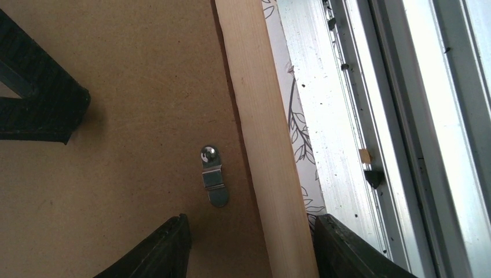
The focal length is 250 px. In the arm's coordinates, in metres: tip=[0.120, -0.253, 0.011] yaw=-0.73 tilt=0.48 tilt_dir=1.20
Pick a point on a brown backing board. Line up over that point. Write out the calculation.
Brown backing board: pixel (92, 191)
Going straight down, the gripper lands at: (253, 224)
Gap right in the image ~ -0.074 m
Gap up in the image ~ 0.012 m
Image right, in the arm's axes = (cos(yaw), sin(yaw)) = (cos(-0.73), sin(-0.73)) = (0.745, -0.667)
Image up, in the arm's axes = (-sin(yaw), cos(yaw)) = (0.667, 0.745)
Move = gap right * image right + gap up * image up = -0.074 * (0.745, -0.667) + 0.012 * (0.667, 0.745) = (-0.047, 0.058) m
Goal = tip + move = (0.120, -0.253) + (-0.047, 0.058) = (0.073, -0.195) m
Distance to move = sqrt((-0.047)**2 + 0.058**2) = 0.075 m
Lined up before the move (within 0.02 m)? 0.075 >= 0.02, so no
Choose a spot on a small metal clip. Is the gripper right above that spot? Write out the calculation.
Small metal clip: pixel (215, 188)
Going straight down, the gripper lands at: (253, 224)
Gap right in the image ~ -0.015 m
Gap up in the image ~ 0.014 m
Image right, in the arm's axes = (cos(yaw), sin(yaw)) = (cos(-0.73), sin(-0.73)) = (0.745, -0.667)
Image up, in the arm's axes = (-sin(yaw), cos(yaw)) = (0.667, 0.745)
Move = gap right * image right + gap up * image up = -0.015 * (0.745, -0.667) + 0.014 * (0.667, 0.745) = (-0.002, 0.020) m
Goal = tip + move = (0.120, -0.253) + (-0.002, 0.020) = (0.118, -0.233) m
Distance to move = sqrt((-0.002)**2 + 0.020**2) = 0.02010 m
Lined up (within 0.02 m)? 0.02010 >= 0.02, so no
